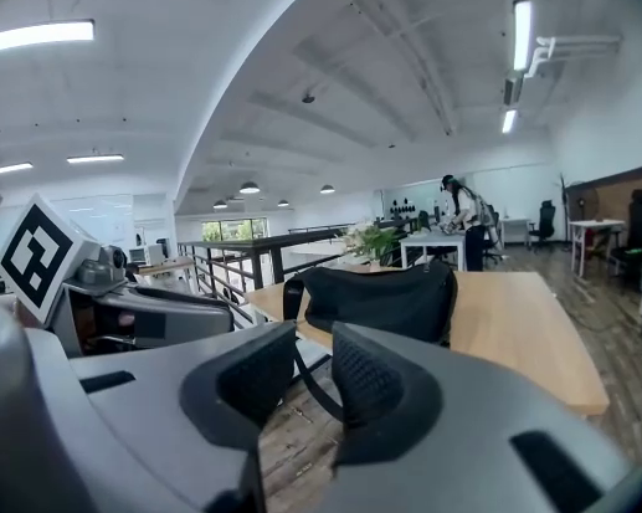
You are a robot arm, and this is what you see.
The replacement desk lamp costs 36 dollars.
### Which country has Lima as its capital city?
Lima is the capital city of Peru.

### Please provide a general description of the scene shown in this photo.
The photo shows a bright, open indoor workspace with white walls, ceiling lights and a wood-look floor. Several tables are visible, along with a dark railing and a green plant, and a person stands at a white table in the background. Grey and black gripper parts occupy the foreground.

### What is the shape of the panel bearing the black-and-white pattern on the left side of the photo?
The panel is square and appears tilted.

### Of pixel column 273, row 200 and the bag at column 376, row 298, which is a longer way from the camera?
pixel column 273, row 200

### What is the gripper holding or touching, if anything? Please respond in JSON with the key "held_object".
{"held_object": "strap of a black bag"}

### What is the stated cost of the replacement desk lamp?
36 dollars

